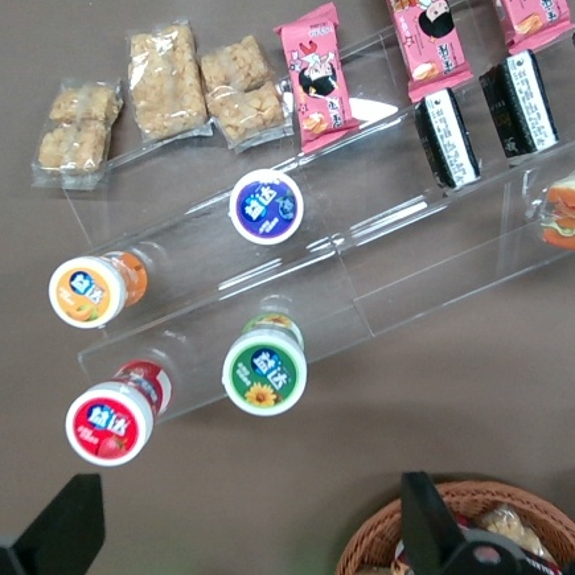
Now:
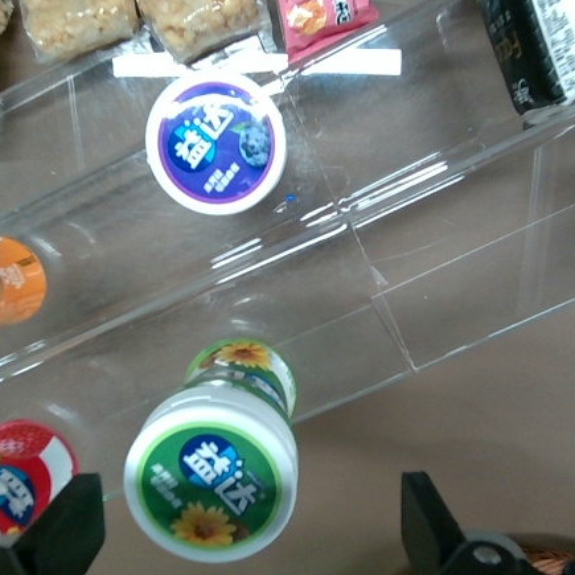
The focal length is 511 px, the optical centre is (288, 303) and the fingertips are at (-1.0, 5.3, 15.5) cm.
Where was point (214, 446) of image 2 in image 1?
[268, 354]
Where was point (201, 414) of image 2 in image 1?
[262, 338]
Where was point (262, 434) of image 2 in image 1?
[290, 348]
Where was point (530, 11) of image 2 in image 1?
[436, 140]
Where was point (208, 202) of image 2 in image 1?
[261, 238]
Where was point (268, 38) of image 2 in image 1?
[290, 133]
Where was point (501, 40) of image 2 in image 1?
[425, 149]
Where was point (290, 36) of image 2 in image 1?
[304, 134]
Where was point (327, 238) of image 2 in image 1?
[323, 259]
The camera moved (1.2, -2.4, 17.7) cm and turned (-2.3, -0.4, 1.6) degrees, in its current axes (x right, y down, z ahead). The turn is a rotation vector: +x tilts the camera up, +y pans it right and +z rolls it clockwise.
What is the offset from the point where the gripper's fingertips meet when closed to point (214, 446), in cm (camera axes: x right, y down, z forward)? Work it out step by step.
Same point in image 1: (268, 354)
Lens distortion: small
With the camera's turn undone = (268, 354) rotated by (2.3, 0.4, -1.6) degrees = (273, 334)
Shift in y = 334 - 446 = -112 px
Pixels from centre = 334 - 303 = 31 px
Depth = (focal length · move down - pixels from centre · move ahead) / shift = (511 · (-2.4) - 31 · 17.7) / (-112) = (-1226.4 - 548.7) / (-112) = -1775.1 / (-112) = 15.8 cm
Right of the camera = (x - centre x) · depth / focal length = (214 - 288) · 15.8 / 511 = -2.3 cm
Down from the camera = (y - centre y) · depth / focal length = (446 - 303) · 15.8 / 511 = 4.4 cm
From the fingertips = (right, down, depth) - fingertips = (-2.3, 4.4, 15.8) - (-1.0, 5.3, 15.5) = (-1.3, -0.9, 0.3) cm
Between the fingers? maybe
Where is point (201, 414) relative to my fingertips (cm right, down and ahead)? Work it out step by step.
Same point in image 1: (262, 338)
Lens distortion: small
With the camera's turn undone = (262, 338) rotated by (2.3, 0.4, -1.6) degrees = (266, 318)
Shift in y = 318 - 414 = -96 px
Pixels from centre = 318 - 303 = 15 px
Depth = (focal length · move down - pixels from centre · move ahead) / shift = (511 · (-2.4) - 15 · 17.7) / (-96) = (-1226.4 - 265.5) / (-96) = -1491.9 / (-96) = 15.5 cm
Right of the camera = (x - centre x) · depth / focal length = (201 - 288) · 15.5 / 511 = -2.6 cm
Down from the camera = (y - centre y) · depth / focal length = (414 - 303) · 15.5 / 511 = 3.4 cm
From the fingertips = (right, down, depth) - fingertips = (-2.6, 3.4, 15.5) - (-1.0, 5.3, 15.5) = (-1.6, -1.9, 0.0) cm
Between the fingers? no
